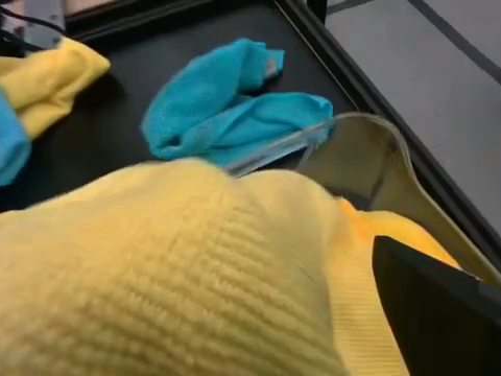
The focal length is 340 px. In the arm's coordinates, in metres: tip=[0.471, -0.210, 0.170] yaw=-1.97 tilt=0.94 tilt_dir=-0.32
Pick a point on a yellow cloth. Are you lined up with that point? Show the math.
Yellow cloth: at (40, 79)
Going straight down, the gripper lands at: (307, 338)
Offset right in the picture ≈ -0.271 m
Offset up in the picture ≈ 0.253 m
Picture right, in the arm's axes = (cos(yaw), sin(yaw)) = (cos(-1.97), sin(-1.97)) = (-0.389, -0.921)
Picture up, in the arm's axes = (-sin(yaw), cos(yaw)) = (0.921, -0.389)
Move = offset right × picture right + offset up × picture up = -0.271 × (-0.389, -0.921) + 0.253 × (0.921, -0.389) = (0.338, 0.151) m
Goal = tip + move = (0.471, -0.210) + (0.338, 0.151) = (0.809, -0.059) m
Distance to move = √(0.338² + 0.151²) = 0.370 m
Lined up (within 0.02 m)? 0.370 ≥ 0.02, so no
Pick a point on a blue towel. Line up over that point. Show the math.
Blue towel: at (209, 123)
Going straight down, the gripper lands at: (307, 338)
Offset right in the picture ≈ -0.082 m
Offset up in the picture ≈ 0.186 m
Picture right, in the arm's axes = (cos(yaw), sin(yaw)) = (cos(-1.97), sin(-1.97)) = (-0.389, -0.921)
Picture up, in the arm's axes = (-sin(yaw), cos(yaw)) = (0.921, -0.389)
Move = offset right × picture right + offset up × picture up = -0.082 × (-0.389, -0.921) + 0.186 × (0.921, -0.389) = (0.203, 0.003) m
Goal = tip + move = (0.471, -0.210) + (0.203, 0.003) = (0.674, -0.207) m
Distance to move = √(0.203² + 0.003²) = 0.203 m
Lined up before moving (within 0.02 m)? 0.203 ≥ 0.02, so no
